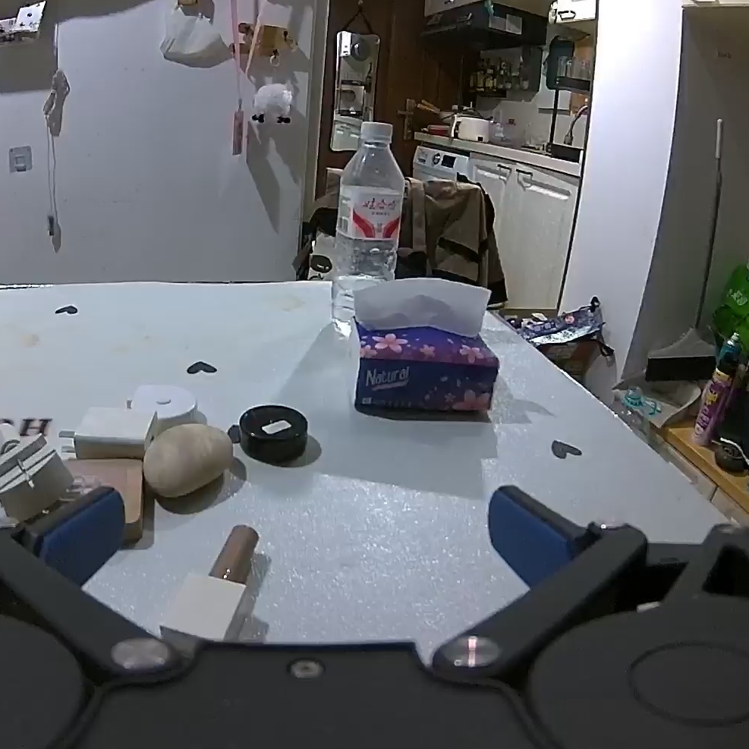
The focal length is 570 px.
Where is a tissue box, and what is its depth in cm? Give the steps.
Pixel: (406, 367)
Edges: (360, 367), (497, 372)
Size in pixels = sqrt((497 - 360)^2 + (372 - 367)^2) = 137 px
Real size: about 11.4 cm
Depth = focal length * real size / size in pixels = 570 * 11.4 / 137 = 47.4 cm
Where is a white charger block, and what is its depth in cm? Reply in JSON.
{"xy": [111, 432], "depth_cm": 35.5}
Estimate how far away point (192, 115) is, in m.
1.16
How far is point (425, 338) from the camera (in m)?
0.46
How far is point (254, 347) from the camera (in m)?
0.56
